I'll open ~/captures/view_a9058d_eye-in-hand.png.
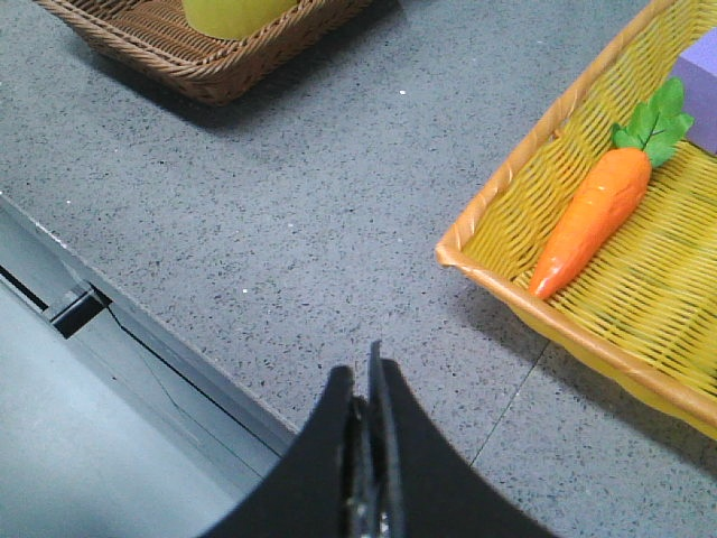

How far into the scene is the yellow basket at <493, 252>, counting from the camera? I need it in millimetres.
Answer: 333mm
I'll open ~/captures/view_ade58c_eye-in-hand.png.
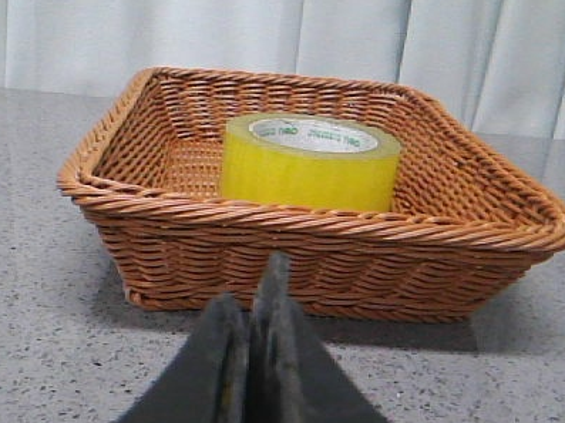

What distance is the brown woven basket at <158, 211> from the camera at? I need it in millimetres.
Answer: 285mm
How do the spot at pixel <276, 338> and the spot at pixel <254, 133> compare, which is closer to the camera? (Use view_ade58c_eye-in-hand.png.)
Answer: the spot at pixel <276, 338>
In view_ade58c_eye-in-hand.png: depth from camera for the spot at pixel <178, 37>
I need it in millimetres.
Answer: 756mm
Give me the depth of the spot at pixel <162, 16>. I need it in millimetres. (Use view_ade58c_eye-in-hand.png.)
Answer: 747mm
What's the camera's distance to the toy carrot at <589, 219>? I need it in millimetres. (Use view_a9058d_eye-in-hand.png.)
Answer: 352mm
